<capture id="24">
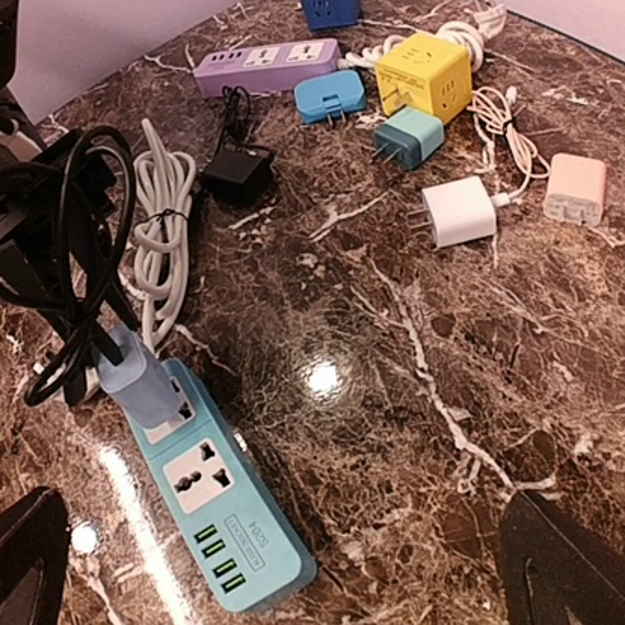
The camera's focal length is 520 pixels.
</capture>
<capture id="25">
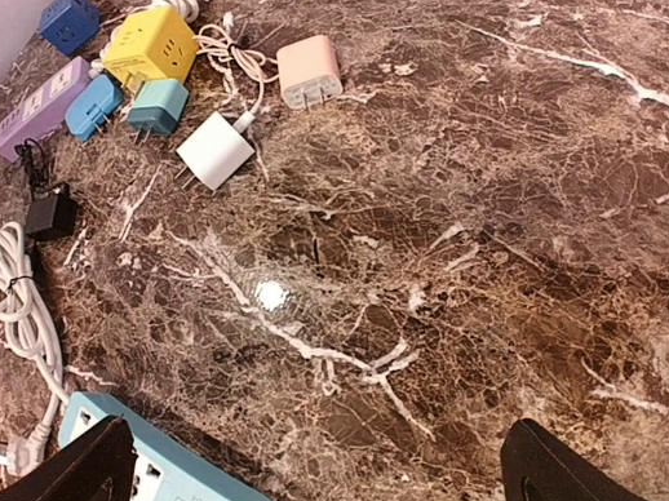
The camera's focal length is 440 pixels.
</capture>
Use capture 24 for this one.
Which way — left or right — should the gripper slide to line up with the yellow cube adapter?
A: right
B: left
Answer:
A
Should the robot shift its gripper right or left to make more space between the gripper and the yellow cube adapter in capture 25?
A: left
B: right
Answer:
B
